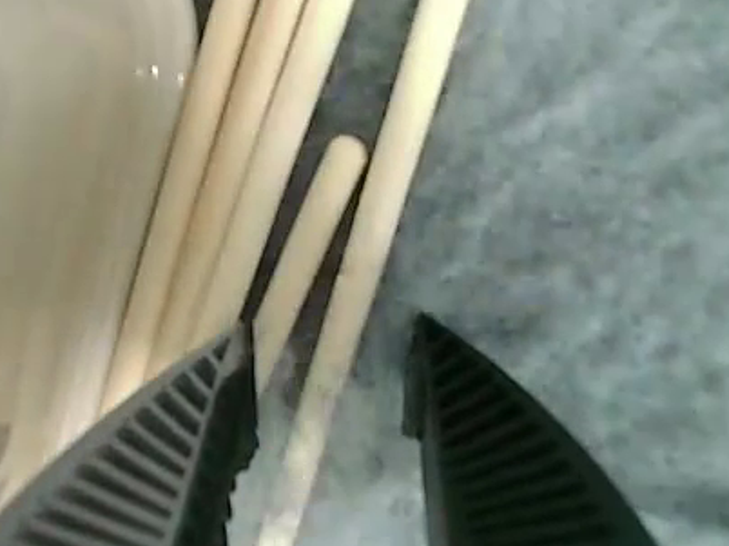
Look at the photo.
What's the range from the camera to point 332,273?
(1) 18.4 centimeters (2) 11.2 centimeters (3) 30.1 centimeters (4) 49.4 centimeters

2

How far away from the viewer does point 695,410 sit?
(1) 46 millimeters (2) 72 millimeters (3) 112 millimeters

3

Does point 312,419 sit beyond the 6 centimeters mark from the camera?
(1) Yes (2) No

1

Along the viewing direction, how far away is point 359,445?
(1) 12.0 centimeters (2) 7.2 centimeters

1

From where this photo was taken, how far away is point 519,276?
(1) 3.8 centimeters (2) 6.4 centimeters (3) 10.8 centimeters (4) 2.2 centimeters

3

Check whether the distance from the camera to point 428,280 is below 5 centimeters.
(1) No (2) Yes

1

